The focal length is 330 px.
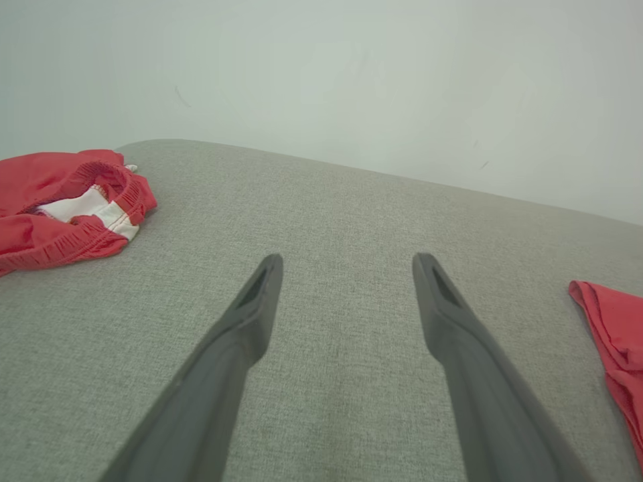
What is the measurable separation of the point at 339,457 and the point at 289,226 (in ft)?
0.622

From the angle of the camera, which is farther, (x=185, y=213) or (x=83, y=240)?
(x=185, y=213)

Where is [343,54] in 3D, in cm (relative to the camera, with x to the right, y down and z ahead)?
(3.6, -30.7, 54.1)

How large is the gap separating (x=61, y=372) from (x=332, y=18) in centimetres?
56.6

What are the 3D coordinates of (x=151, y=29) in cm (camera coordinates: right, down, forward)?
(-27.9, -35.0, 55.4)

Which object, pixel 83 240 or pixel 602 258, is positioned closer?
pixel 83 240

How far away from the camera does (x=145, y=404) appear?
17.0 cm

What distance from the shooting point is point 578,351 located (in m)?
0.216

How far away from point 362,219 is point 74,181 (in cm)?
24.8

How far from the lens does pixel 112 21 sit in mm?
554

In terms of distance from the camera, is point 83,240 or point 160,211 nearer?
point 83,240

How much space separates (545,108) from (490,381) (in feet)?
2.144

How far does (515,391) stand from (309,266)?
0.203 meters

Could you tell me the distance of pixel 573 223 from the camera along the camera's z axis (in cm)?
39.7

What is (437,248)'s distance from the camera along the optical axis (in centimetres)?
29.4

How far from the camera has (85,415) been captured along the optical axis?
0.537 ft

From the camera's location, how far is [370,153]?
0.617m

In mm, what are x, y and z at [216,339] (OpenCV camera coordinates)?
(-24, 23, 76)

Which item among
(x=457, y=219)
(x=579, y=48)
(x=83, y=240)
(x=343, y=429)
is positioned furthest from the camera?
(x=579, y=48)

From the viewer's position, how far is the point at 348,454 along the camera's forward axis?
0.526 ft

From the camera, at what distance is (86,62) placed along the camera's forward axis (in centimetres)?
59.1

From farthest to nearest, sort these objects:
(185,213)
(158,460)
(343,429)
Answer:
(185,213), (343,429), (158,460)

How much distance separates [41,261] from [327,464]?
0.228 m
